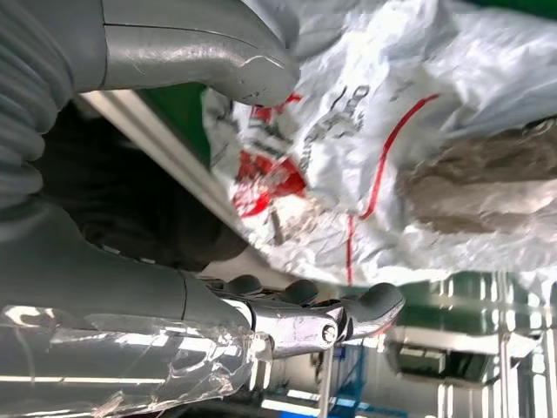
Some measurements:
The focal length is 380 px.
Camera-to-point [158, 246] range (cm)? Reply in plain English. Answer: 90.3 centimeters or so.
is point [130, 239] further away than 60 centimeters from cam Answer: Yes
Give me the range from the camera to point [102, 188]. In cm, please. Reply in plain English. Answer: Estimated at 88.1 centimeters.
Any idea how far point [102, 188] is from point [115, 159] (cm)? Reply in plain English. Answer: It comes to 7.4 centimeters.
